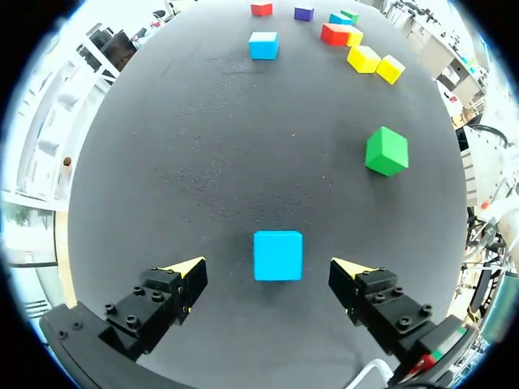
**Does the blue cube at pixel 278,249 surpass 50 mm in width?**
no

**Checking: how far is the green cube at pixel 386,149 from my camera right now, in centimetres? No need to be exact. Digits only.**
11

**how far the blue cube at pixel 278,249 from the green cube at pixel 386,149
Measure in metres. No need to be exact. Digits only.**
0.12

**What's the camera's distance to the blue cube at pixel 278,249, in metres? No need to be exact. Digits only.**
0.10

